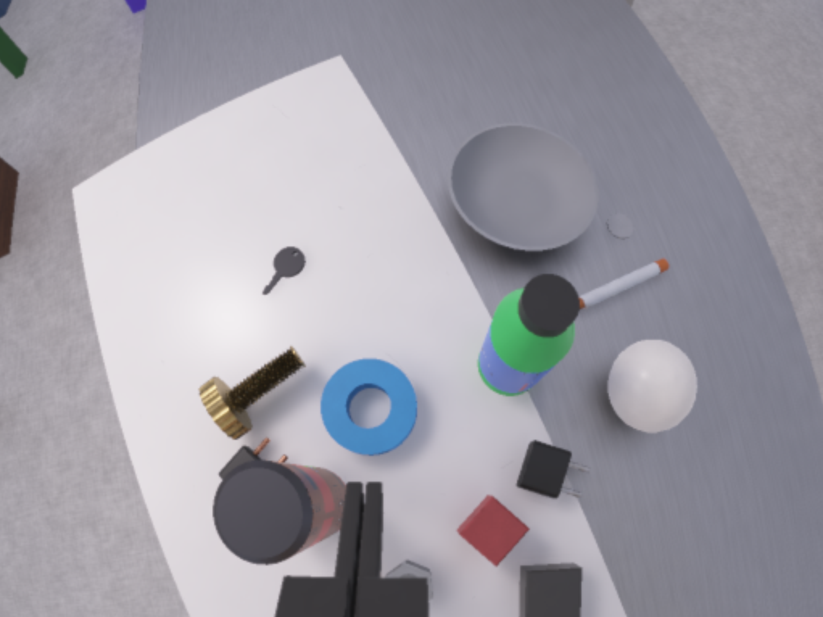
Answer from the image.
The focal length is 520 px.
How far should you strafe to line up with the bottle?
7.7 cm right

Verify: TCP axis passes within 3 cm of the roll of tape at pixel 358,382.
No

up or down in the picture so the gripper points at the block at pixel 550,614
Down

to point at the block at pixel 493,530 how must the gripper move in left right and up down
7.3 cm right / 14.2 cm down

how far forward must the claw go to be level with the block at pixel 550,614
10.2 cm

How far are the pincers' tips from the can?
11.3 cm

